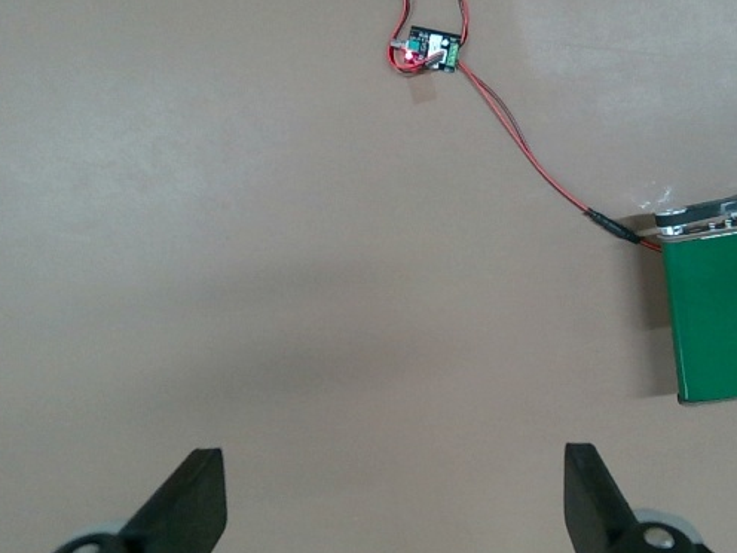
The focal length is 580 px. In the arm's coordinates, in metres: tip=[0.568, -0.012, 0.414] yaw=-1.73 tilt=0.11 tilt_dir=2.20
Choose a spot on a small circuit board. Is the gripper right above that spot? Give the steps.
Small circuit board: at (433, 51)
Spot straight below the gripper: (457, 233)
Gap right in the picture ~ -0.021 m
Gap up in the picture ~ 0.175 m
Picture right, in the arm's axes = (cos(yaw), sin(yaw)) = (cos(-1.73), sin(-1.73)) = (-0.159, -0.987)
Picture up, in the arm's axes = (-sin(yaw), cos(yaw)) = (0.987, -0.159)
Move = gap right * picture right + gap up * picture up = -0.021 * (-0.159, -0.987) + 0.175 * (0.987, -0.159) = (0.176, -0.007) m
New position = tip + move = (0.568, -0.012) + (0.176, -0.007) = (0.744, -0.019) m
Length of the move = sqrt(0.176**2 + (-0.007)**2) = 0.176 m
Lined up (within 0.02 m)? 0.176 >= 0.02, so no
